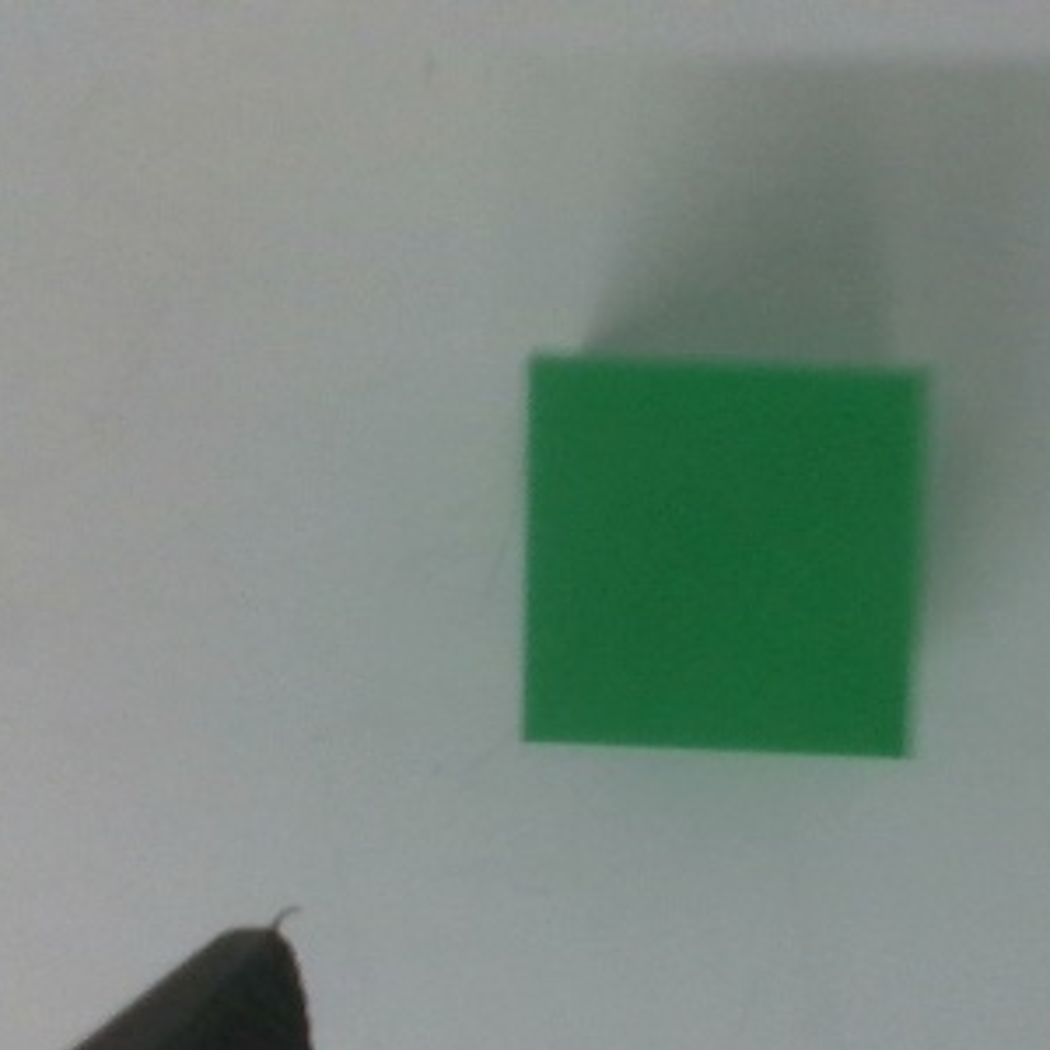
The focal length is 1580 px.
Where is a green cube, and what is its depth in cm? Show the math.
Position in the image: (726, 474)
Endpoints: (530, 548), (918, 563)
Size in pixels = sqrt((918 - 530)**2 + (563 - 548)**2) = 388 px
True size ~ 4.8 cm
Depth = focal length * true size / size in pixels = 1580 * 4.8 / 388 = 19.5 cm
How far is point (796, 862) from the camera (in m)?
0.26
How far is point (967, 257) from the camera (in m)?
0.24
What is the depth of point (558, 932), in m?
0.26
